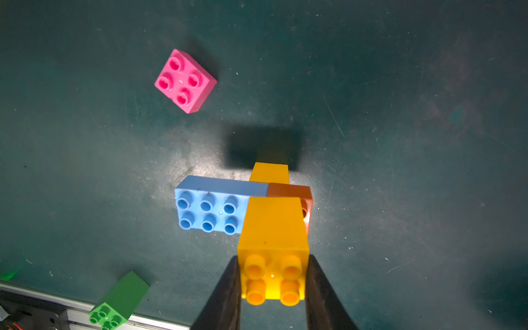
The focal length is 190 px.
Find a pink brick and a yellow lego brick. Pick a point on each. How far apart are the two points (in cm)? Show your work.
Pink brick: at (184, 81), depth ~ 14.4 cm
Yellow lego brick: at (274, 249), depth ~ 8.1 cm
Difference in the image plane ~ 11.6 cm
Depth difference = 14.4 - 8.1 = 6.3 cm
Total distance = sqrt(difference in the image plane**2 + depth difference**2) = sqrt(11.6**2 + 6.3**2) = 13.2 cm
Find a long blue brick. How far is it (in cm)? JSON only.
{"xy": [211, 201], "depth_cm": 12.7}
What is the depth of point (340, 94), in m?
0.160
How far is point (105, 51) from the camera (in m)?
0.160
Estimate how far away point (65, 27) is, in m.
0.156
